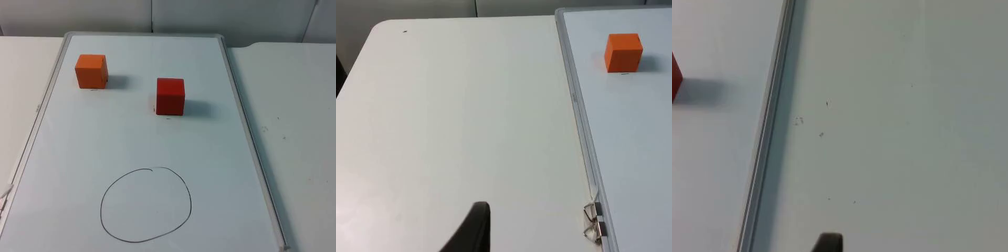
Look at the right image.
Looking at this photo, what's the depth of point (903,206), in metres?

Depth: 0.440 metres.

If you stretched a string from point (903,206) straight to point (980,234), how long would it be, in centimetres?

I get 8.0 centimetres.

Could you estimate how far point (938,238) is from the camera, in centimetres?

It's roughly 41.3 centimetres from the lens.

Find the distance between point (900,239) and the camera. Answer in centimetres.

Point (900,239) sits about 41.5 centimetres away.

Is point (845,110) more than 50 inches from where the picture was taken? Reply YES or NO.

NO

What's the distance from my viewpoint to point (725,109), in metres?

It's roughly 0.544 metres from the lens.

